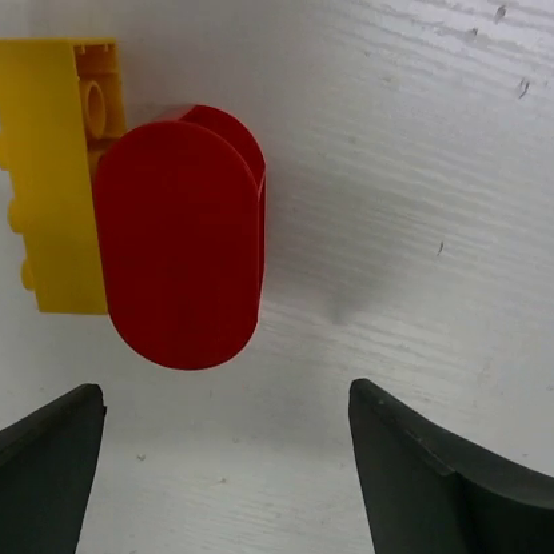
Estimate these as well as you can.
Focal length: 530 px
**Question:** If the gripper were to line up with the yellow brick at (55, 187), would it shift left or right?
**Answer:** Left.

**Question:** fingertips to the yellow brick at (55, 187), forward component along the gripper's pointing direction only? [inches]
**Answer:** 0.7 inches.

